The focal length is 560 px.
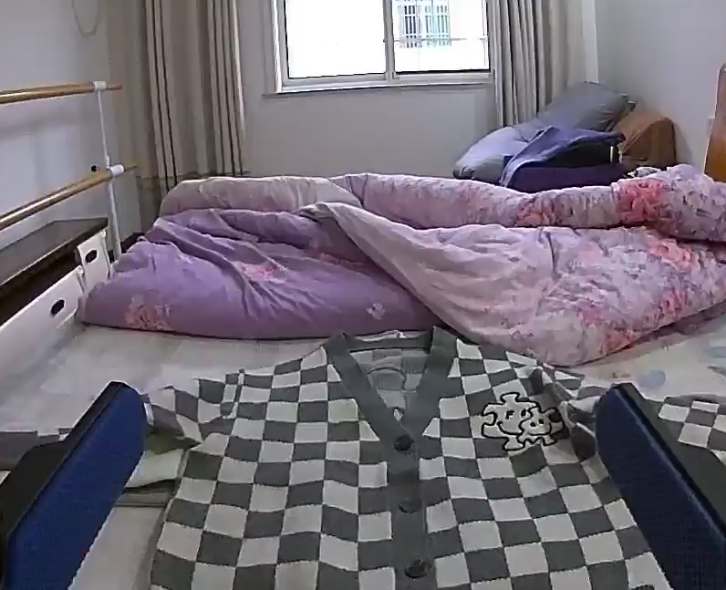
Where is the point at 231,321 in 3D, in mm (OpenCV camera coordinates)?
(-277, 58, 1164)

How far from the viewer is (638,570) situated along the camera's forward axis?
0.520 m

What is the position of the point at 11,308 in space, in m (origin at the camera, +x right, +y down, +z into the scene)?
(-1.327, 0.085, 1.831)

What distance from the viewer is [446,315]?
1110 millimetres

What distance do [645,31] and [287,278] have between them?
253.0cm

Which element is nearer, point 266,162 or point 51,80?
point 51,80

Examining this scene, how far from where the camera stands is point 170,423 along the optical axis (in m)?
0.828

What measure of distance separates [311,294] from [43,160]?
212.7cm

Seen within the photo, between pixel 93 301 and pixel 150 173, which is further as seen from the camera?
pixel 150 173

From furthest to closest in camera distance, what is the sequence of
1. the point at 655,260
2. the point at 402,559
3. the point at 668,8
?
the point at 668,8
the point at 655,260
the point at 402,559

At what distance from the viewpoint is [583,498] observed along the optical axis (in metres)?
0.647

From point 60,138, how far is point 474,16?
2659mm

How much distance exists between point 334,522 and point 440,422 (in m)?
0.255

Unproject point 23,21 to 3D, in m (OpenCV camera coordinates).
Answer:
(-1.742, -1.326, 2.214)

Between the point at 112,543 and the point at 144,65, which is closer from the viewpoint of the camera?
the point at 112,543

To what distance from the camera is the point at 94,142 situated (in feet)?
9.850

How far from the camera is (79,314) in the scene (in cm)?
121.9

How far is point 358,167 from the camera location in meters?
3.515

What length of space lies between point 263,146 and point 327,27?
2.893 ft

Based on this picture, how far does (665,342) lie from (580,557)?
0.641 m

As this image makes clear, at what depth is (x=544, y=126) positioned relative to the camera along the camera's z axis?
275.1cm

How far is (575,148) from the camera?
240.4cm

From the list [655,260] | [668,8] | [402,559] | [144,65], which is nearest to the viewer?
[402,559]
